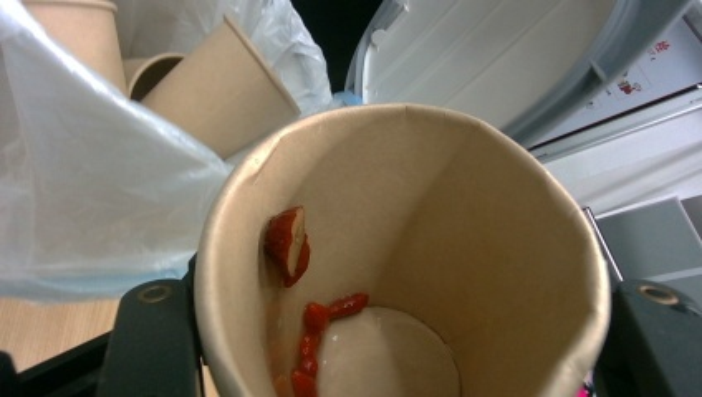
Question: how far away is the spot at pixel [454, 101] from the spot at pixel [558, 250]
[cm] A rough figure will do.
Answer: 14

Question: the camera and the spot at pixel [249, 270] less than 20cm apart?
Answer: Yes.

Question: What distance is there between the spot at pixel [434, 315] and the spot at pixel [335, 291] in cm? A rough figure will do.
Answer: 4

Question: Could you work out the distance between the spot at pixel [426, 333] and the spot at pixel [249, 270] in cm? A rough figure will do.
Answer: 8

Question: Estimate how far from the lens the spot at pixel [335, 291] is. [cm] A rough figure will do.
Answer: 14

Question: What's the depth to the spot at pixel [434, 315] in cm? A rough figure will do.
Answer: 13

